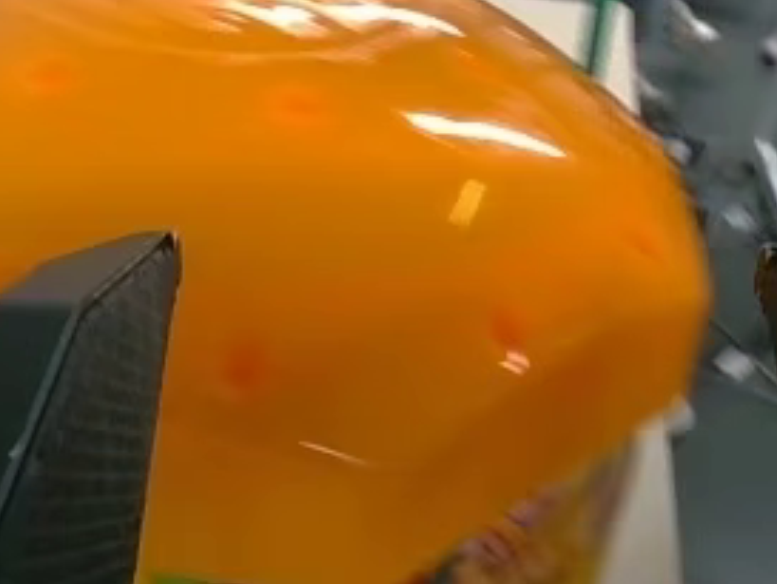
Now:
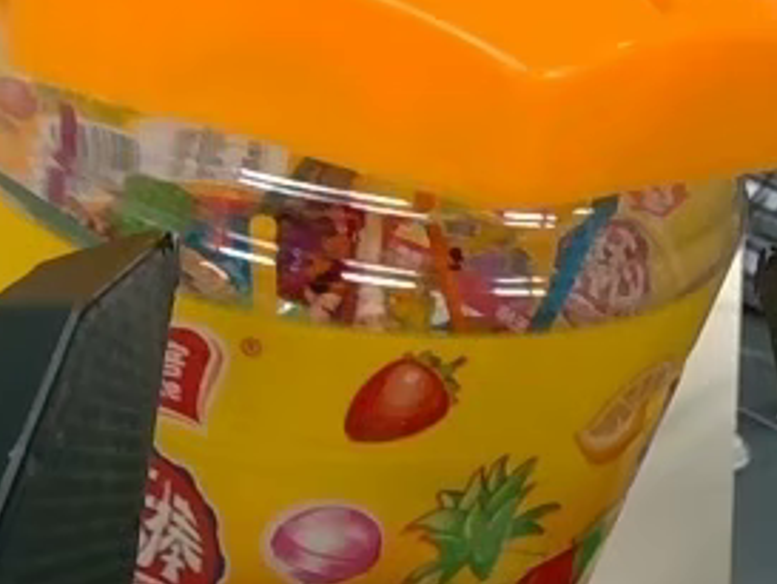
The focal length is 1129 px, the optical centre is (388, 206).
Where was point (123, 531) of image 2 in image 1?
on the gripper
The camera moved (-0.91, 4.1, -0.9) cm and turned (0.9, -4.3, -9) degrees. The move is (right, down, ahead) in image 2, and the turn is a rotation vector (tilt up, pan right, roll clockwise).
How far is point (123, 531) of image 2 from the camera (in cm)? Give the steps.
Match in image 1: it moves with the camera, so can't triangulate
Depth ≈ 8.2 cm
